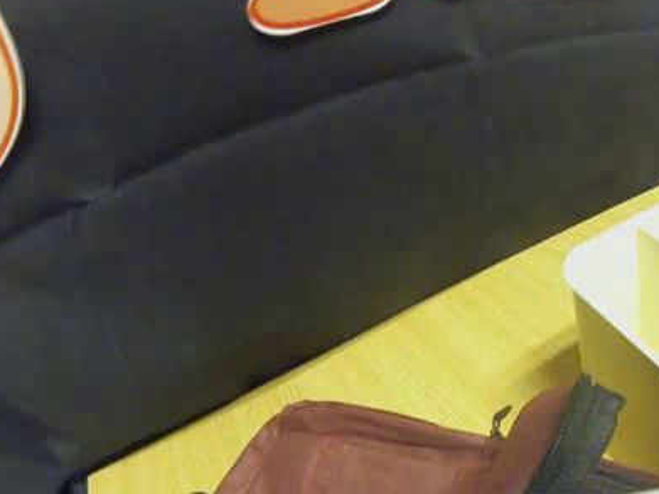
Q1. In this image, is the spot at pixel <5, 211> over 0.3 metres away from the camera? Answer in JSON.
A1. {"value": true}

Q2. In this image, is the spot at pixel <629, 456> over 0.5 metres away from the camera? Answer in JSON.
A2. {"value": false}

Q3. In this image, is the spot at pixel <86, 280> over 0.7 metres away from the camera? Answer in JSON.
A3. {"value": false}

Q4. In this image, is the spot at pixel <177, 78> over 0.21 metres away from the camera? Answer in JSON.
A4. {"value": true}

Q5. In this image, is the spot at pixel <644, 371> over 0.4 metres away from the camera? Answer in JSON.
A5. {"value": false}

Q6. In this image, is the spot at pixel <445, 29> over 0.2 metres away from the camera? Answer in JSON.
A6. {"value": true}

